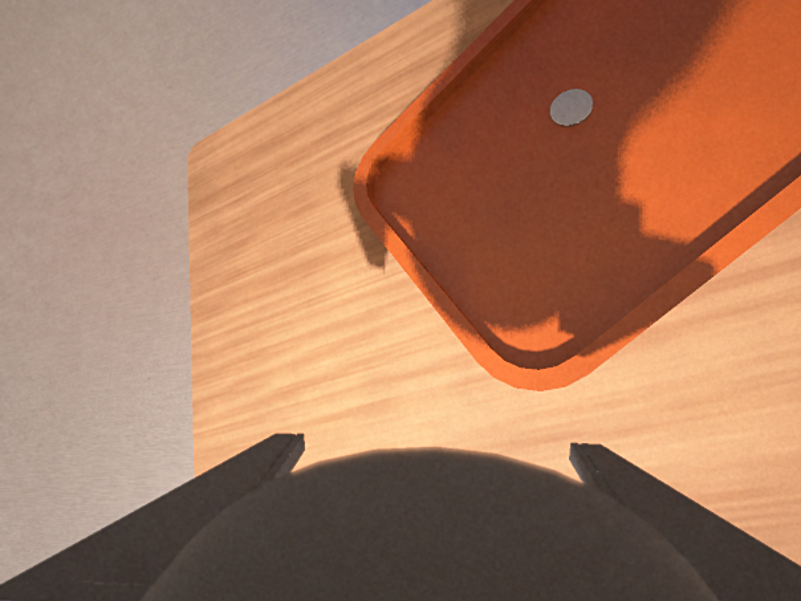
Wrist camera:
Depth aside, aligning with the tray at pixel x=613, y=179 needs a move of 7 centimetres to the right and 8 centimetres up.
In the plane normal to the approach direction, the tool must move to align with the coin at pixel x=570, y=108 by 6 centimetres to the right and 12 centimetres up.
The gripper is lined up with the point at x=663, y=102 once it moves 9 centimetres to the right and 11 centimetres up.
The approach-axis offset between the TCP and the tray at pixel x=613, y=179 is 7 centimetres.
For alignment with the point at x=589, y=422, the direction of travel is right.
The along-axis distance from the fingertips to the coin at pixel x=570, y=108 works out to 8 centimetres.
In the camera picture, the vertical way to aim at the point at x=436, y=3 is up.
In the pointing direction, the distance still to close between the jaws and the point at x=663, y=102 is 7 centimetres.
